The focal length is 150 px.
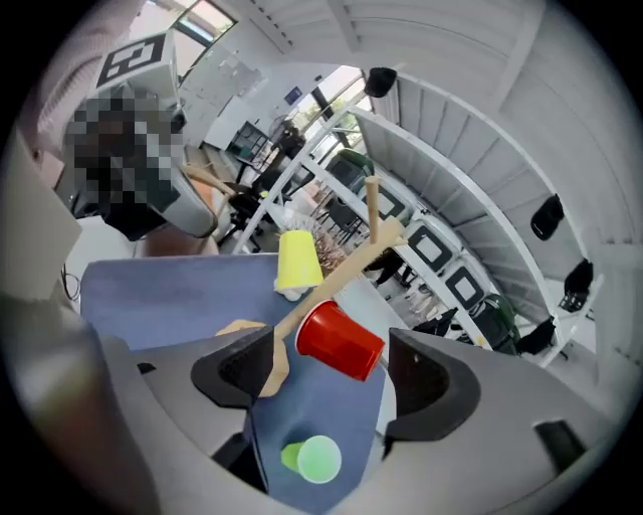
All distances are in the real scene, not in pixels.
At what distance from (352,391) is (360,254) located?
1.315 ft

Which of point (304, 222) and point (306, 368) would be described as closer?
point (306, 368)

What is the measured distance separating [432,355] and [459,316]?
723 millimetres

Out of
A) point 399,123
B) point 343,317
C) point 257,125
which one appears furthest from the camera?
point 257,125

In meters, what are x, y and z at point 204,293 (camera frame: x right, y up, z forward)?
(-0.267, -0.079, 0.267)

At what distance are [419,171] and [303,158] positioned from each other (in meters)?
0.708

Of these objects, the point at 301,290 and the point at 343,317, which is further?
the point at 301,290

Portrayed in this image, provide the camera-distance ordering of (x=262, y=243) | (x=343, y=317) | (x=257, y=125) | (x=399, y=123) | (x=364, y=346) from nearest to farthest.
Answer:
(x=364, y=346) < (x=343, y=317) < (x=399, y=123) < (x=262, y=243) < (x=257, y=125)

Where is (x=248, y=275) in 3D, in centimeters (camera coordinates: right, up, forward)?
(-22.9, -5.4, 40.1)

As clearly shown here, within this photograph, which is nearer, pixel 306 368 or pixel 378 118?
pixel 306 368

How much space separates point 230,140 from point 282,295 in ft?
12.940

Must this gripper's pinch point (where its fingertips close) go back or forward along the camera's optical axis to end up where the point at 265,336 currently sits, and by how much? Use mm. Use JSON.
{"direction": "back", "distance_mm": 31}

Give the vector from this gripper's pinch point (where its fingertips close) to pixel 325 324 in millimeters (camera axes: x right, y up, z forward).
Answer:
(3, -15, 39)

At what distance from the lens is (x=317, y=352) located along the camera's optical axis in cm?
13.8

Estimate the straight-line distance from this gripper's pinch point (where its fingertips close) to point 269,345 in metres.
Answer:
0.039

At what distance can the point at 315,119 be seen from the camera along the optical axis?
372.0 centimetres

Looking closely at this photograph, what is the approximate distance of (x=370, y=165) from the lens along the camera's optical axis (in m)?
0.827

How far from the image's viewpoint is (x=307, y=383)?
27.5 centimetres

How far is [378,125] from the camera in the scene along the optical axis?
2.055 ft

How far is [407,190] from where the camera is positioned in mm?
750

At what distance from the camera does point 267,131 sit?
9.774 ft

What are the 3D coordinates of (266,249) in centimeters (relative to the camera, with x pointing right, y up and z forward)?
(-69.4, 6.9, 161.6)

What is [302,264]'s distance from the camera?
7.35 inches

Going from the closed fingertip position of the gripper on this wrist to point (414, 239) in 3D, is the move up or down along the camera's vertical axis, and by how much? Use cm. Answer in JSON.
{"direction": "up", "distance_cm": 13.7}

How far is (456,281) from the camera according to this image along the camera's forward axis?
649mm

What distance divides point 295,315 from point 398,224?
0.160 m

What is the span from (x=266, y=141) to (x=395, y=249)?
4309 mm
